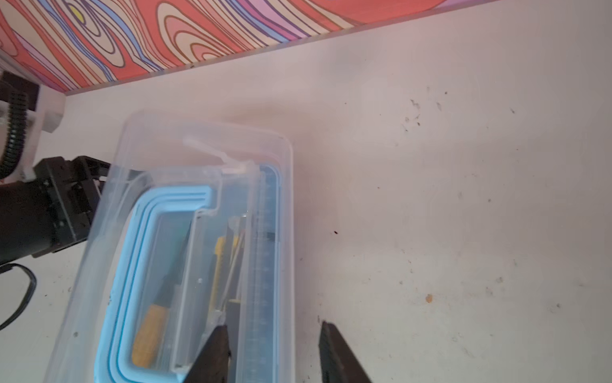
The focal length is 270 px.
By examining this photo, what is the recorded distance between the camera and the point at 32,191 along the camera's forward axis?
19.3 cm

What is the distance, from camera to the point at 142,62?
0.549 metres

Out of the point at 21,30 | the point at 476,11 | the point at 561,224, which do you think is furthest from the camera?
the point at 21,30

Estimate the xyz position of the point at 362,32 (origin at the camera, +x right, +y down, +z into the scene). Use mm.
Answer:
(89, -246, 453)

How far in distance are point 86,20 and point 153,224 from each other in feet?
1.679

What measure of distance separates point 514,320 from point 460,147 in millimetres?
171

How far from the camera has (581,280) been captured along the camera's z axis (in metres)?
0.271

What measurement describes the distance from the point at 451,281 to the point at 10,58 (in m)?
0.961

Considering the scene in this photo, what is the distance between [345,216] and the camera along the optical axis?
332 millimetres

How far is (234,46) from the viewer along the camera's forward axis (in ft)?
1.703

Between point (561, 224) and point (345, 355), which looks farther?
point (561, 224)

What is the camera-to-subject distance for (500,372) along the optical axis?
25.4cm

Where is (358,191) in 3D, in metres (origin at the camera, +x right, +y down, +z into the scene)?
(0.061, 0.000, 0.342)

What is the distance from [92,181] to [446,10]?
52.6 centimetres

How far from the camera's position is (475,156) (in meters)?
0.333

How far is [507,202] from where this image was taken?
30.7 cm

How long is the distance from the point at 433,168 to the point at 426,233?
75mm

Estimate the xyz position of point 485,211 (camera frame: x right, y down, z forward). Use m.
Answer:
(0.182, 0.019, 0.307)

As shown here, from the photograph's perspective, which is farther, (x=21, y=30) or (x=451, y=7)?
(x=21, y=30)

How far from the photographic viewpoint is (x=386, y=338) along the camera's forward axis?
276mm

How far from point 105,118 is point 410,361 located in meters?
0.649

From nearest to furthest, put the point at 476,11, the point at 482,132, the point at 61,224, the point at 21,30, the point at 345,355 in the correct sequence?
1. the point at 345,355
2. the point at 61,224
3. the point at 482,132
4. the point at 476,11
5. the point at 21,30
